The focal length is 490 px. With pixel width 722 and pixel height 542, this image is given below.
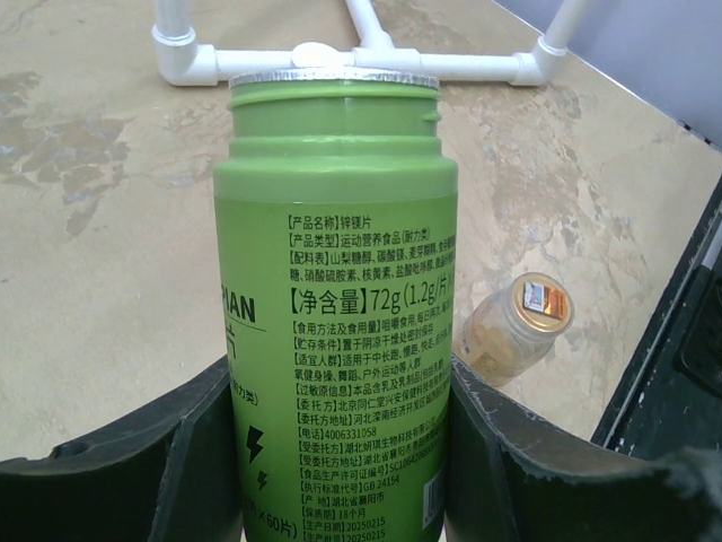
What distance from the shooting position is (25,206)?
34.4cm

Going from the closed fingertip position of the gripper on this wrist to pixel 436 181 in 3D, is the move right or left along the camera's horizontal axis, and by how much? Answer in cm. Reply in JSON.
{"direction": "right", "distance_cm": 1.7}

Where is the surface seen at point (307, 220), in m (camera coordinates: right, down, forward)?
(-0.009, -0.008, 0.081)

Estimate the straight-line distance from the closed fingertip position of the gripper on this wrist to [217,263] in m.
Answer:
0.228

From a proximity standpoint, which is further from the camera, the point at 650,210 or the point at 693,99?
the point at 693,99

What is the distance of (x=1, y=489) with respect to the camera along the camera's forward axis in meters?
0.044

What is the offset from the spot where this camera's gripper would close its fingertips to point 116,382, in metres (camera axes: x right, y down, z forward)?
(-0.144, 0.042, 0.148)

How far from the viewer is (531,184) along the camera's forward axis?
46.3 cm

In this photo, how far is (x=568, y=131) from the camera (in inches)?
20.45

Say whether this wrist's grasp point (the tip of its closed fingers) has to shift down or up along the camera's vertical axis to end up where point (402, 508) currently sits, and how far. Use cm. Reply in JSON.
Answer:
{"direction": "down", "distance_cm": 2.3}

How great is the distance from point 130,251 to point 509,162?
34.6 cm

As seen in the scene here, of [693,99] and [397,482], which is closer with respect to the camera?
[397,482]

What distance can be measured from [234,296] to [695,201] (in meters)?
0.565

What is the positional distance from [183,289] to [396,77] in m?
0.287

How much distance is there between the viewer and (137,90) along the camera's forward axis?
0.422 m

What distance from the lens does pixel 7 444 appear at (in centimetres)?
26.8

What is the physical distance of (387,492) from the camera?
0.314 feet

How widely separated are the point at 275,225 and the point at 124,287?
0.936ft

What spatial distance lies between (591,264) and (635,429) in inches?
5.70

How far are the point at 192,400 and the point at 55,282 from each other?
27.8 cm

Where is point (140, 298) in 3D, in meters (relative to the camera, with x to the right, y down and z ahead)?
(-0.147, 0.018, 0.326)

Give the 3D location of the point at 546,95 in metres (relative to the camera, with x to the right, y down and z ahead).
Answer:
(0.211, -0.199, 0.546)

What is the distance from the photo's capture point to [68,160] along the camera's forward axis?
370 mm

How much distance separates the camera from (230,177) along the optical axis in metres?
0.086

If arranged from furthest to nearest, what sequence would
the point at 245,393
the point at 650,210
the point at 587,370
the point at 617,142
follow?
the point at 617,142, the point at 650,210, the point at 587,370, the point at 245,393

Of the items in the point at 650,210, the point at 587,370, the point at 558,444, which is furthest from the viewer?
the point at 650,210

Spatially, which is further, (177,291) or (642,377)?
(642,377)
